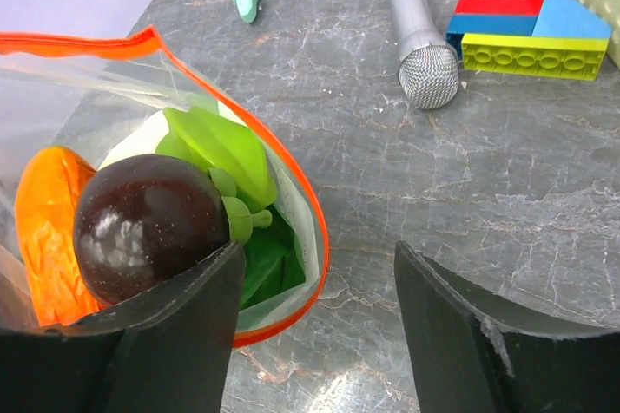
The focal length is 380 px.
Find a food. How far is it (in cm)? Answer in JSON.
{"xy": [157, 218], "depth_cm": 13.0}
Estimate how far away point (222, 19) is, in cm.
48.5
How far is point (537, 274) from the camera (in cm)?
24.4
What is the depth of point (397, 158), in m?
0.314
